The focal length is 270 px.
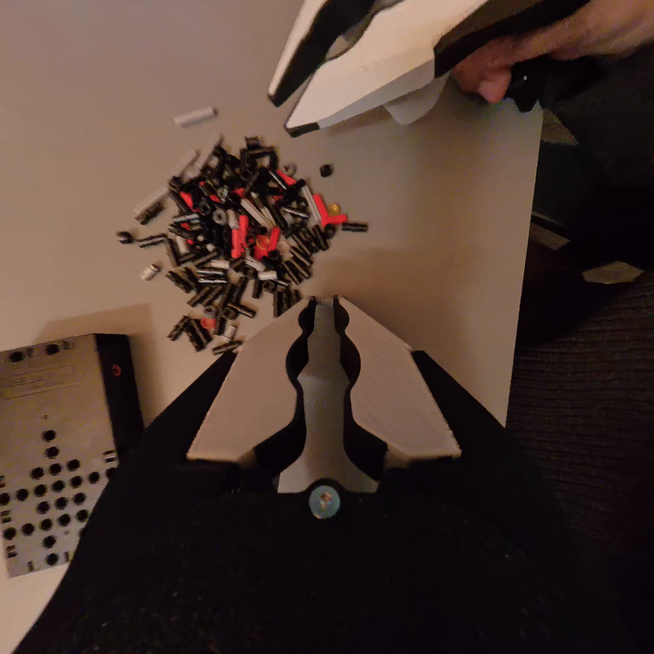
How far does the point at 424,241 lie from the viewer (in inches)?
6.97

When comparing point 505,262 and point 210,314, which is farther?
point 505,262

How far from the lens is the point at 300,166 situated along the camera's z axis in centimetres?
17.4

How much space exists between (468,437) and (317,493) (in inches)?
1.56

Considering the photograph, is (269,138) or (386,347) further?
(269,138)

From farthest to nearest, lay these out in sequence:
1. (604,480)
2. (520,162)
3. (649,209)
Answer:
(649,209)
(520,162)
(604,480)

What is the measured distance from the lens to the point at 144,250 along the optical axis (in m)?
0.16

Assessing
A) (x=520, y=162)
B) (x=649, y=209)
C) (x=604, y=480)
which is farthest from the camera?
(x=649, y=209)

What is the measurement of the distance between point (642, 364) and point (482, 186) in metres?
0.14

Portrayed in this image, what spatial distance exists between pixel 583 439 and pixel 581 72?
0.707 ft

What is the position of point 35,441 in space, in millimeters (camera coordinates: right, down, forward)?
(-139, 55, 131)

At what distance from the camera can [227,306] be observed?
16.2 cm

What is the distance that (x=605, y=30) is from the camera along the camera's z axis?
0.395 feet

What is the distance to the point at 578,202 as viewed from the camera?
25.1 cm

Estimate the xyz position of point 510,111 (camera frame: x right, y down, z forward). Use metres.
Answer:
(0.126, -0.147, 0.188)

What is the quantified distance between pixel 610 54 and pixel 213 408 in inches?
9.89

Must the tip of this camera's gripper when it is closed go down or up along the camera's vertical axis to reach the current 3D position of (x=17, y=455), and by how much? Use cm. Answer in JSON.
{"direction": "down", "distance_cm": 7.5}

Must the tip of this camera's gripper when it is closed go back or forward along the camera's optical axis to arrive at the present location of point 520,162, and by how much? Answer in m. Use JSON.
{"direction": "forward", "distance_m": 0.032}

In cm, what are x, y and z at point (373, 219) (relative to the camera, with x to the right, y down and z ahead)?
(3.0, -6.9, 17.6)

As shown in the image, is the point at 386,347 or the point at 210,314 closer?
the point at 386,347

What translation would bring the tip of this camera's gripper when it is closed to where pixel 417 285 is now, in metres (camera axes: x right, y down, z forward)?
(0.058, -0.012, 0.022)

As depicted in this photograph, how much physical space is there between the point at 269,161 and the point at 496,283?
16.4 cm

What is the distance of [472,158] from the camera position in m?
0.18

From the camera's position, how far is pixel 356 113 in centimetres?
12.1

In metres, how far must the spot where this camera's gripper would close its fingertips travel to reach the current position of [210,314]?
0.07

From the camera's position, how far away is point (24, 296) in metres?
0.16

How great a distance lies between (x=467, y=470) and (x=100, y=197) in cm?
22.3
